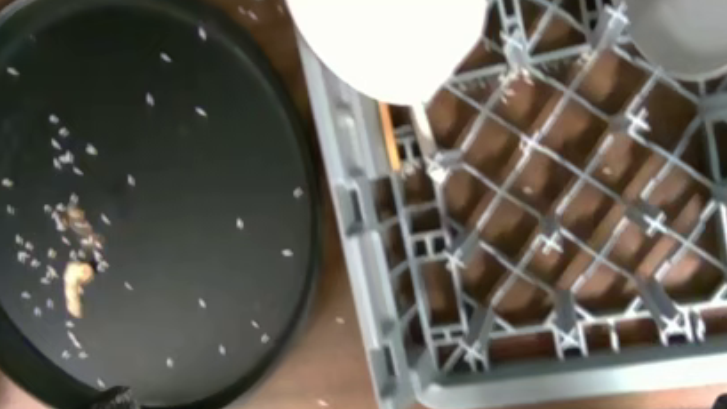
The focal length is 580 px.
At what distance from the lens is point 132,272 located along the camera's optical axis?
493 millimetres

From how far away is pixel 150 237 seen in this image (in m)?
0.484

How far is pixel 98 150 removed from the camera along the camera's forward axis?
0.489 m

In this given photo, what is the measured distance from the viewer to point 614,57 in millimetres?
359

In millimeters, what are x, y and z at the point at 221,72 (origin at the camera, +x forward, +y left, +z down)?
(446, 105, -99)

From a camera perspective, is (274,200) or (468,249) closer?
(468,249)

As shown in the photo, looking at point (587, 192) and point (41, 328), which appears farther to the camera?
point (41, 328)

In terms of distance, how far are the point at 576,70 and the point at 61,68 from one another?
404mm

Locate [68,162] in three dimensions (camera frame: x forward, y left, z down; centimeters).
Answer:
(50.0, 24.2, -3.4)

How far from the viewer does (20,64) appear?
50.4 cm

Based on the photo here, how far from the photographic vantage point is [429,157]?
15.30 inches

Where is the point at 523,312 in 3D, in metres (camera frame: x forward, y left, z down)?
(0.394, -0.113, 0.075)

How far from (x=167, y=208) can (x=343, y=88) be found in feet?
0.672

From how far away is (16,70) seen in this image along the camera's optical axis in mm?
506

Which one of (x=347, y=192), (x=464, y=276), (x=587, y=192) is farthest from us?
(x=464, y=276)

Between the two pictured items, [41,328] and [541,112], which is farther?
[41,328]

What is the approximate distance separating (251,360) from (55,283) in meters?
0.190

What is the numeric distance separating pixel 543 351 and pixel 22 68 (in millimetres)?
474

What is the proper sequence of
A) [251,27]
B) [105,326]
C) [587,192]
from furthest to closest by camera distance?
[105,326]
[251,27]
[587,192]

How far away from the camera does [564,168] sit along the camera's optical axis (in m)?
0.376

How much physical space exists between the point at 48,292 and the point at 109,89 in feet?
0.611

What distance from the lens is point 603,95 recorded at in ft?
1.194

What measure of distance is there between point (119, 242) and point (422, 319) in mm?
261
